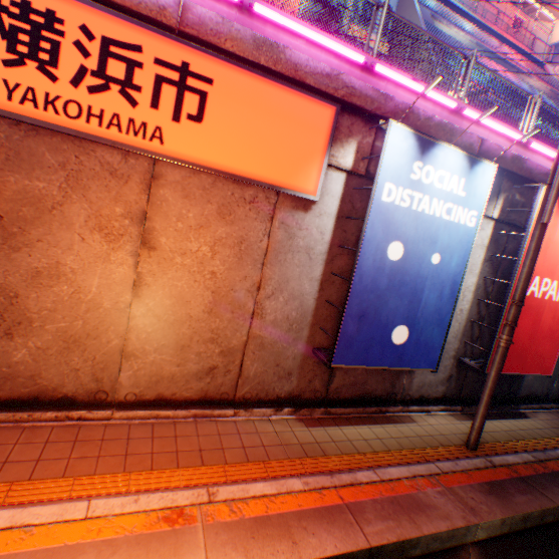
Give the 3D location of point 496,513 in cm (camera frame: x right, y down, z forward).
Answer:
(338, 363, 508)

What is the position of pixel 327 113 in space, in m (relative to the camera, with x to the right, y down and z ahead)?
(0.82, -2.82, 5.35)

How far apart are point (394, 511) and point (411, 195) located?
16.3 ft

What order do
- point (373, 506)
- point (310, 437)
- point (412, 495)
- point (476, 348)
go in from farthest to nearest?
point (476, 348) → point (310, 437) → point (412, 495) → point (373, 506)

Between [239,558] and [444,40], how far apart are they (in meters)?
26.5

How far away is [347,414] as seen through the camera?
6958 mm

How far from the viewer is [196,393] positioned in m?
5.83

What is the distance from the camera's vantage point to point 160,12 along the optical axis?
419cm

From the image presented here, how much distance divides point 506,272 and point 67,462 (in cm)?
958

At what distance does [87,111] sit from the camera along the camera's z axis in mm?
4225

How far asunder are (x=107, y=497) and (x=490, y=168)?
814 cm

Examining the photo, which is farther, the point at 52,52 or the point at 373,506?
the point at 373,506

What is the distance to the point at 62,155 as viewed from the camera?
4.36 meters

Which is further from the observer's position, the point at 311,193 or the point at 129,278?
the point at 311,193

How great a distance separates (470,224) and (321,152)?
11.1ft

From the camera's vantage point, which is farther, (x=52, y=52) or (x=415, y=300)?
(x=415, y=300)

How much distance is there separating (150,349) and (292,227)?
3.18 metres

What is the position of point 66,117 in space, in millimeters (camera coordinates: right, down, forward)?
(-2778, -2118, 4165)

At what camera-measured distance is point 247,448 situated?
17.4 feet

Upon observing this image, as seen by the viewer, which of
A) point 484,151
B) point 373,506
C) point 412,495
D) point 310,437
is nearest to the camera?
point 373,506

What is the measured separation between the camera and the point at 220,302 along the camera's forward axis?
5599 mm

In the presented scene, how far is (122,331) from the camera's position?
5.17m

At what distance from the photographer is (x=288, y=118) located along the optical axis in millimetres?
5141
